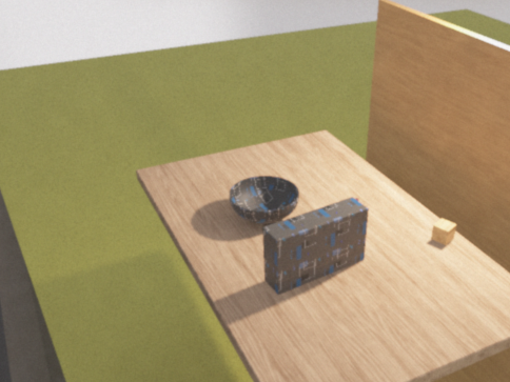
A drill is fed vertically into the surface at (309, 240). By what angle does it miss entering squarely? 90°
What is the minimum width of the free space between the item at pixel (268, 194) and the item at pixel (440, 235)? 0.29 meters
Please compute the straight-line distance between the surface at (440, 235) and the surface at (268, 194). 0.41 meters
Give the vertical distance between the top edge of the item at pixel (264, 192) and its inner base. 0.06 meters
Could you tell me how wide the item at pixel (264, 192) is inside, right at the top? 0.15 meters
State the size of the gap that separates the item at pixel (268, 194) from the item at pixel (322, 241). 0.13 meters
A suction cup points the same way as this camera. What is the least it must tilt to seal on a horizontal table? 60°
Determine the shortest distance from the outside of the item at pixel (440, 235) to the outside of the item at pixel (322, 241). 0.17 meters
